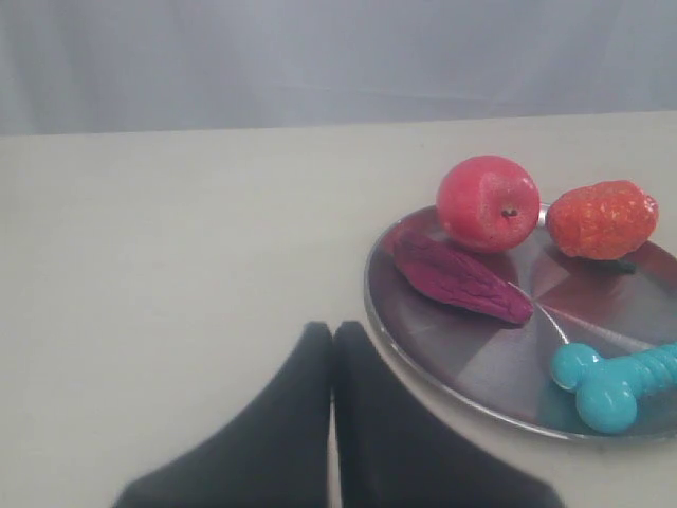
Comparing the plate located at column 423, row 355 with the bone located at column 607, row 385, the object at greater depth is the plate.
In the comparison between pixel column 127, row 316 and pixel column 285, row 118, the closer to the camera is pixel column 127, row 316.
The depth of pixel column 187, row 438 is 29.2 centimeters.
When pixel column 601, row 97 and pixel column 271, row 24 are compared by distance to the camera, the closer is pixel column 271, row 24.
